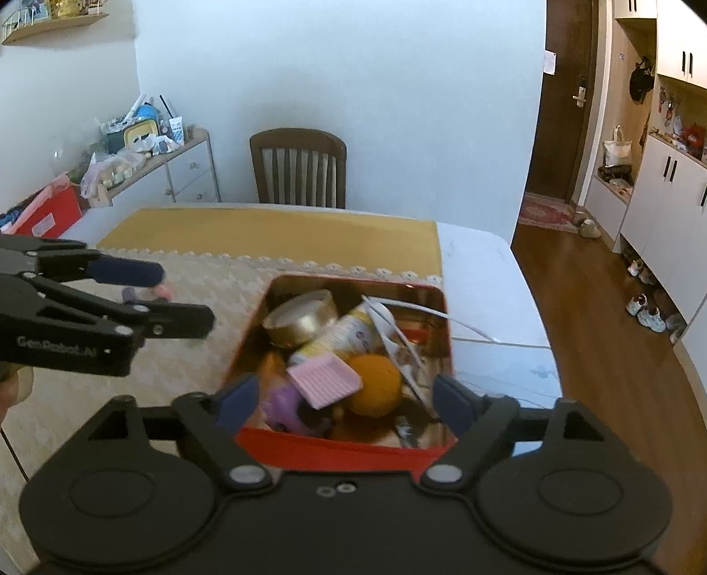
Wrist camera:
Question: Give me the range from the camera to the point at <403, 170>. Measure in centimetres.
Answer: 120.7 centimetres

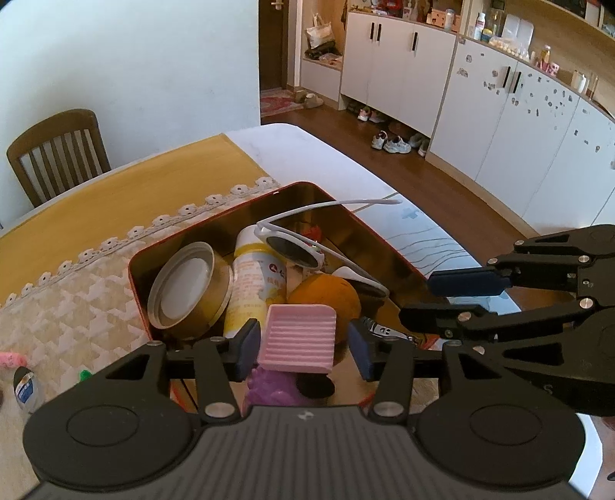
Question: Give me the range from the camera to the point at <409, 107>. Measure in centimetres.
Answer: 176.7 centimetres

